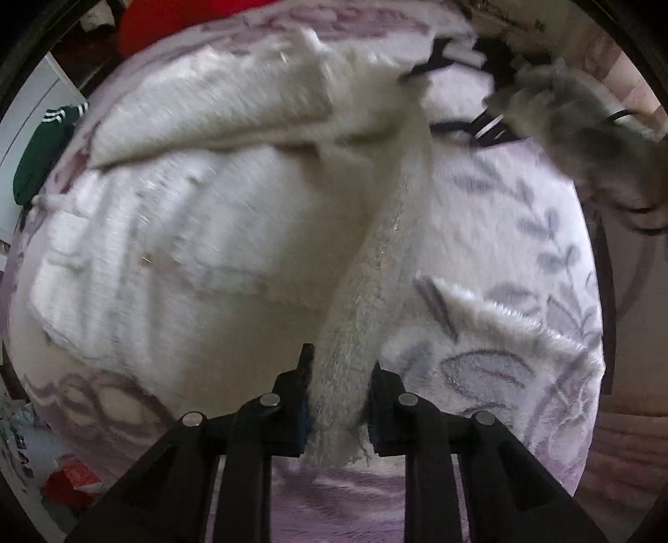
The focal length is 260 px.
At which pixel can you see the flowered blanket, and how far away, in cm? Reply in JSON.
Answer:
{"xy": [514, 217], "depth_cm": 19.5}

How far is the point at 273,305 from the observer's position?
178 millimetres

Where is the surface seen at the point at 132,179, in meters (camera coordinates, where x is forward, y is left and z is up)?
(0.206, 0.244, 0.124)

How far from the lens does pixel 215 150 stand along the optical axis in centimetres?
21.0

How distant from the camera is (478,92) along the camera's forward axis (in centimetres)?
25.5

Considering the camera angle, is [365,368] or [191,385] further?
[191,385]

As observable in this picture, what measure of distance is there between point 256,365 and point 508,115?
0.992ft

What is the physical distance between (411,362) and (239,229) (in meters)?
0.161

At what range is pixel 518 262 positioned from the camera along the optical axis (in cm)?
18.5

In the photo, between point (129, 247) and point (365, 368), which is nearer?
point (365, 368)

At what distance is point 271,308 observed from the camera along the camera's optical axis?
0.582 feet

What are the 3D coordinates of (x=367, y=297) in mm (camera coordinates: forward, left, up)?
(103, -11, -5)

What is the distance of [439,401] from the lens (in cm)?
16.0

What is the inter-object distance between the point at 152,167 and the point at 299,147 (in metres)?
0.180

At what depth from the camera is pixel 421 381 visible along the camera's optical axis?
0.162m

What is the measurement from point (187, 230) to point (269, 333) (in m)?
0.119

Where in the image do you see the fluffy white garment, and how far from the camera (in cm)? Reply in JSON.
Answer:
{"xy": [217, 217], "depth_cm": 19.0}

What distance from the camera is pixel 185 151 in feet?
0.682
